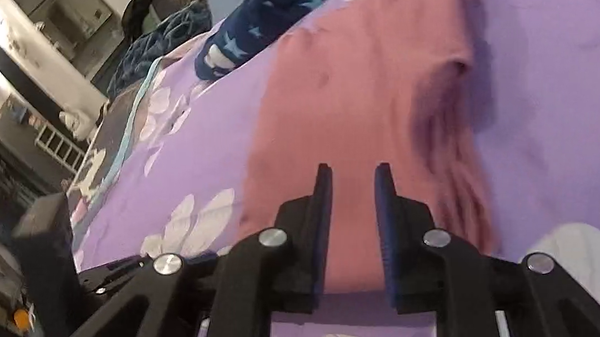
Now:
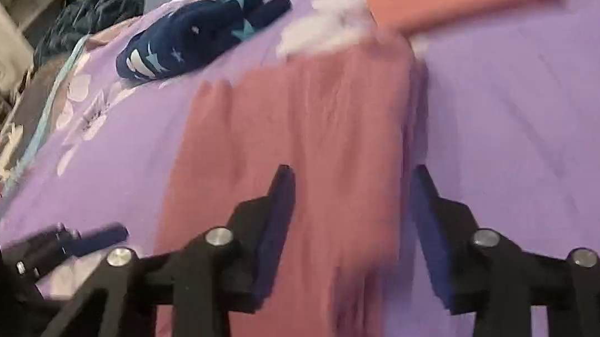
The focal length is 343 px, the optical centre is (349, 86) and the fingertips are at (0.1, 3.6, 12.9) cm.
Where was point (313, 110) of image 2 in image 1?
[385, 17]
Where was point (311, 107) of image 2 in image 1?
[383, 16]
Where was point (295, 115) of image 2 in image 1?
[370, 25]
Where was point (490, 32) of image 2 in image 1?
out of view
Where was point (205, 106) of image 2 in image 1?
[289, 47]
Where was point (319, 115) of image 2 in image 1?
[390, 18]
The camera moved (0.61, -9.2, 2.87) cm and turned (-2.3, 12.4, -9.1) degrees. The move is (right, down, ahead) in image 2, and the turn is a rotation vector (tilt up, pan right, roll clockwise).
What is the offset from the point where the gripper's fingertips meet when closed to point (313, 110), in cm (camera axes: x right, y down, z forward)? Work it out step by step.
In image 1: (385, 17)
Lens distortion: small
Without the rotation = (385, 17) rotated by (2.3, -12.4, 9.1) degrees = (322, 3)
Parallax in y = 3 - 110 = -107 px
Pixels from centre = 3 - 86 = -83 px
Depth = (focal length * move down - pixels from centre * move ahead) / parallax = (343 * (-9.2) - (-83) * 2.87) / (-107) = (-3155.6 - (-238.21)) / (-107) = -2917.39 / (-107) = 27.3 cm
Right of the camera = (x - centre x) * depth / focal length = (313 - 349) * 27.3 / 343 = -2.9 cm
Down from the camera = (y - centre y) * depth / focal length = (110 - 86) * 27.3 / 343 = 1.9 cm
From the fingertips = (right, down, depth) - fingertips = (-2.9, 1.9, 27.3) - (0.1, 3.6, 12.9) = (-3.0, -1.7, 14.4) cm
Would closing now pinch that exact spot? no
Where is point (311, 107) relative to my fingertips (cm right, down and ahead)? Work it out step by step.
In image 1: (383, 16)
Lens distortion: small
Without the rotation = (383, 16) rotated by (2.3, -12.4, 9.1) degrees = (321, 2)
Parallax in y = 2 - 107 = -105 px
Pixels from centre = 2 - 86 = -84 px
Depth = (focal length * move down - pixels from centre * move ahead) / parallax = (343 * (-9.2) - (-84) * 2.87) / (-105) = (-3155.6 - (-241.08)) / (-105) = -2914.52 / (-105) = 27.8 cm
Right of the camera = (x - centre x) * depth / focal length = (311 - 349) * 27.8 / 343 = -3.1 cm
Down from the camera = (y - centre y) * depth / focal length = (107 - 86) * 27.8 / 343 = 1.7 cm
From the fingertips = (right, down, depth) - fingertips = (-3.1, 1.7, 27.8) - (0.1, 3.6, 12.9) = (-3.2, -1.9, 14.9) cm
Would closing now pinch that exact spot? no
